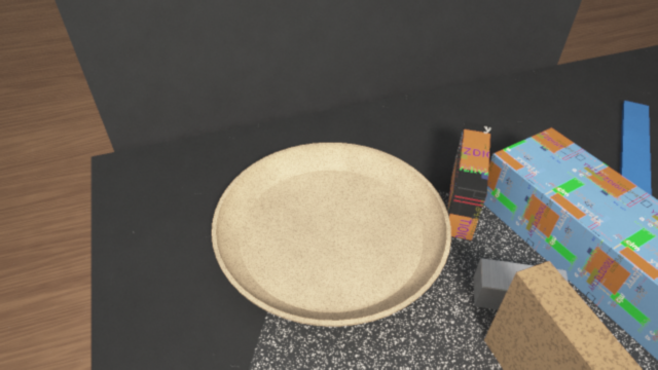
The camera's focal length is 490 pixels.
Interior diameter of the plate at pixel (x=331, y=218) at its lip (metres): 0.216
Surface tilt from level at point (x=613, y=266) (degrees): 90
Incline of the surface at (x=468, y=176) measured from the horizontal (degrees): 0
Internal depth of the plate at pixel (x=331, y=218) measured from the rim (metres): 0.020
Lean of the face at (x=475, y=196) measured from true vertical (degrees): 1
